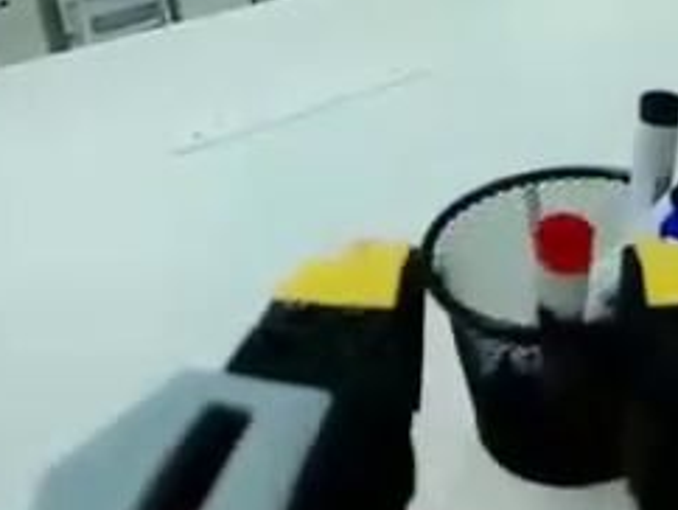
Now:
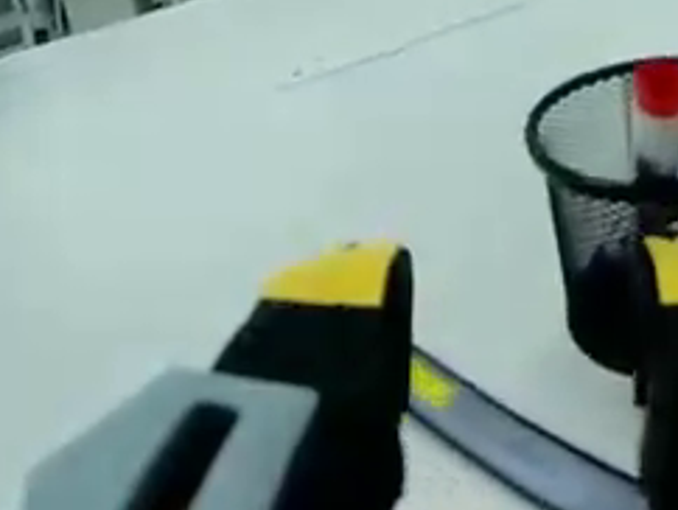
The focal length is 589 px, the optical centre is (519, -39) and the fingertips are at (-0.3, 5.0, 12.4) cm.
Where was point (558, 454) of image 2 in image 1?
out of view
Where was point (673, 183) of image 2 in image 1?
[579, 326]
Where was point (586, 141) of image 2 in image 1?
[486, 274]
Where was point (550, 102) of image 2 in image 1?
[449, 216]
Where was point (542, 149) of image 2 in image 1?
[437, 280]
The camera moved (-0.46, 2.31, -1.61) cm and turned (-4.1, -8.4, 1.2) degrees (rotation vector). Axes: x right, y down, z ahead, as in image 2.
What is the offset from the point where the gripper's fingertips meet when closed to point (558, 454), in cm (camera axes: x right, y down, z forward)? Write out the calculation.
Same point in image 1: out of view, so can't triangulate
Depth ≈ 13.7 cm
Right of the camera ≈ 1.2 cm
Down from the camera ≈ 15.5 cm
Offset = (right, down, depth) - fingertips = (1.2, 15.5, 13.7) - (-0.3, 5.0, 12.4) = (1.5, 10.5, 1.3) cm
If I closed now, would that point be between the fingertips? no
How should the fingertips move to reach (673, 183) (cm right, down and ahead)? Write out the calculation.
Same point in image 1: (579, 326)
Lens distortion: too large to triangulate
Depth ≈ 14.9 cm
Right of the camera ≈ 4.2 cm
Down from the camera ≈ 6.1 cm
Offset = (right, down, depth) - fingertips = (4.2, 6.1, 14.9) - (-0.3, 5.0, 12.4) = (4.5, 1.1, 2.5) cm
If I closed now, would that point be between the fingertips? no
